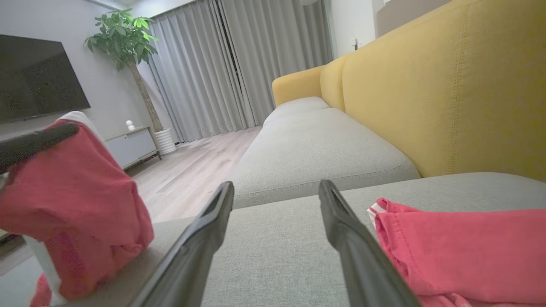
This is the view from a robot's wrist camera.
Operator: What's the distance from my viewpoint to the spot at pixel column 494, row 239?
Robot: Looks like 21.0 centimetres.
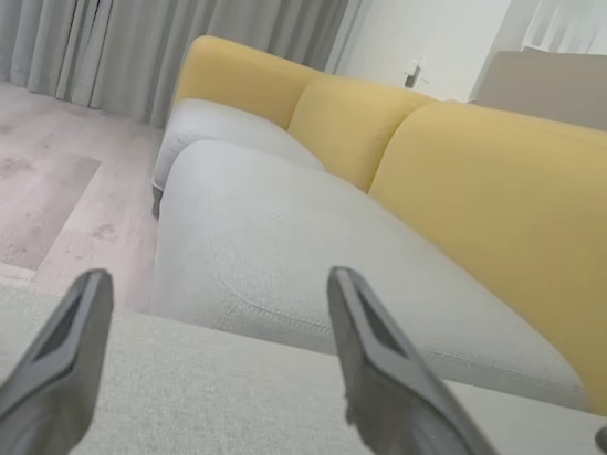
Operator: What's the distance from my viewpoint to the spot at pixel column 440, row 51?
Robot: Looks like 227.8 centimetres.
